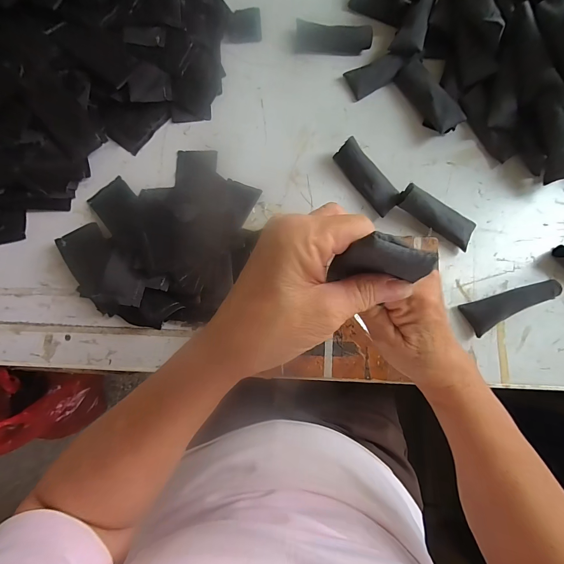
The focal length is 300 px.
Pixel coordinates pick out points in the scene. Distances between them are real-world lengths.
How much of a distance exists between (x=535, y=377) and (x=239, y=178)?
44.8 cm

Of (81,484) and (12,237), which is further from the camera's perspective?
(12,237)

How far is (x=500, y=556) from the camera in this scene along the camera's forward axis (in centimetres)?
23.0

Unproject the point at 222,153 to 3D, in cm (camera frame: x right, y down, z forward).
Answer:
(-8.3, -17.8, 41.9)

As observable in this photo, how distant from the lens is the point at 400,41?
0.409 m

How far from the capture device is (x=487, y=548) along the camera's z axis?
0.243 meters

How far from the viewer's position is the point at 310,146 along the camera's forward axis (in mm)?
422

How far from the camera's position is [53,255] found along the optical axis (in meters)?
0.391

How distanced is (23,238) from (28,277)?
55 mm

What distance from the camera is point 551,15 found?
342 millimetres

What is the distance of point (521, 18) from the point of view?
355mm

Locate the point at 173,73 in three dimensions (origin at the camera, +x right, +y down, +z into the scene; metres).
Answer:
(-0.146, -0.280, 0.407)

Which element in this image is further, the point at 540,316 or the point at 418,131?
the point at 418,131

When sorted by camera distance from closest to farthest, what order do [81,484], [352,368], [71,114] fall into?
1. [81,484]
2. [352,368]
3. [71,114]

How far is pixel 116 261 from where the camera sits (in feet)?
1.223

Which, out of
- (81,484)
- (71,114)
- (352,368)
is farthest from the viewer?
(71,114)

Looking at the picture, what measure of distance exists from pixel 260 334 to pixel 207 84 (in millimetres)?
425

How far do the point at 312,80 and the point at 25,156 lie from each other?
40.1 centimetres

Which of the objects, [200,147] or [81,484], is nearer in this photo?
[81,484]

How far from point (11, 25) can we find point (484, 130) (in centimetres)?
62.5

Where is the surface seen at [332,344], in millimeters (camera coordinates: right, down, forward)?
(61, 75, 364)

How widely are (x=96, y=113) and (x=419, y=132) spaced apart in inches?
17.36

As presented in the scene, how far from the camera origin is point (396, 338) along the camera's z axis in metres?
0.195
